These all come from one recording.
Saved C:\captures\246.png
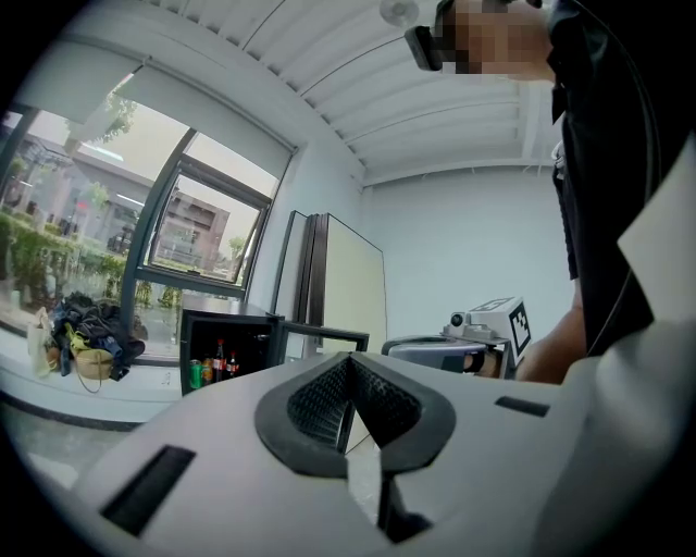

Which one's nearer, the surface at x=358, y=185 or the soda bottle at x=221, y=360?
the soda bottle at x=221, y=360
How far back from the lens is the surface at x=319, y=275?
around 1.07 meters
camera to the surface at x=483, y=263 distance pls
around 1.23 meters
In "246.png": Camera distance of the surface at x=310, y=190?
around 1.44 meters
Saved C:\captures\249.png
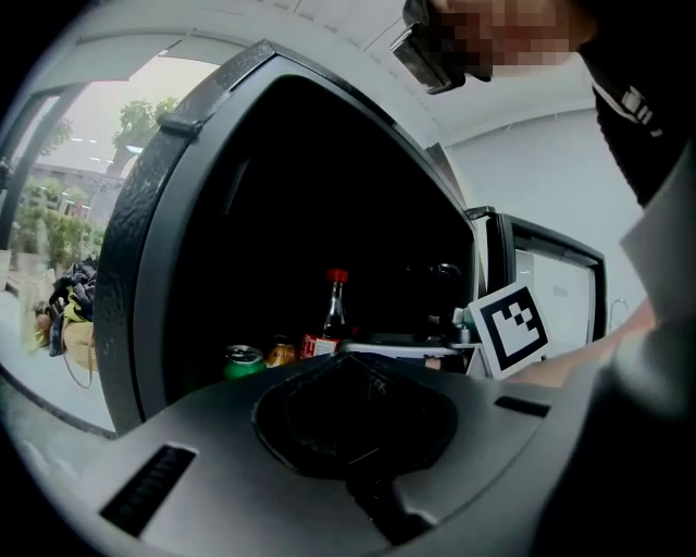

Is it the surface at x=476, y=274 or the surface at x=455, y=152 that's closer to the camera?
the surface at x=476, y=274
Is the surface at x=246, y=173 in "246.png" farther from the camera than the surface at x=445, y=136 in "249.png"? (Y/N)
N
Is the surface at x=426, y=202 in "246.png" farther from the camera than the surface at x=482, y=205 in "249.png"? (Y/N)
Y
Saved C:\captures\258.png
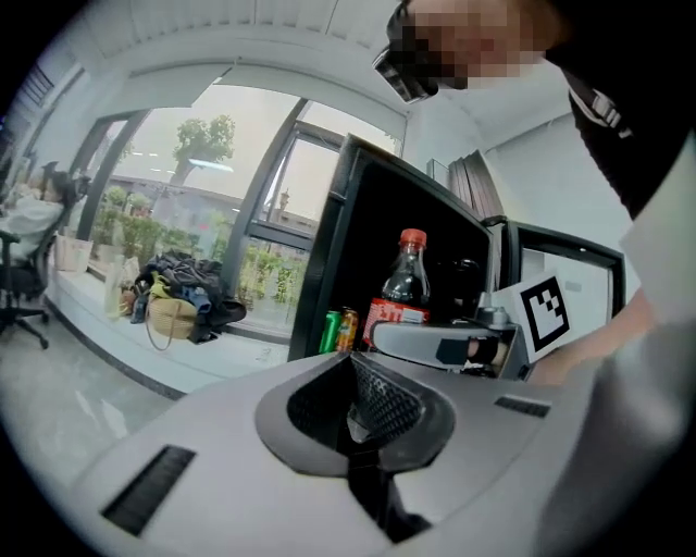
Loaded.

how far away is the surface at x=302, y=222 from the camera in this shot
around 1.04 meters
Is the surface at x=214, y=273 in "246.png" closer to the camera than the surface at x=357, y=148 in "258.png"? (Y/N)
N
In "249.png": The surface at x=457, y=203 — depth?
around 0.19 meters
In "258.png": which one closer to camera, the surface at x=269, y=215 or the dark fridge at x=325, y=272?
the dark fridge at x=325, y=272
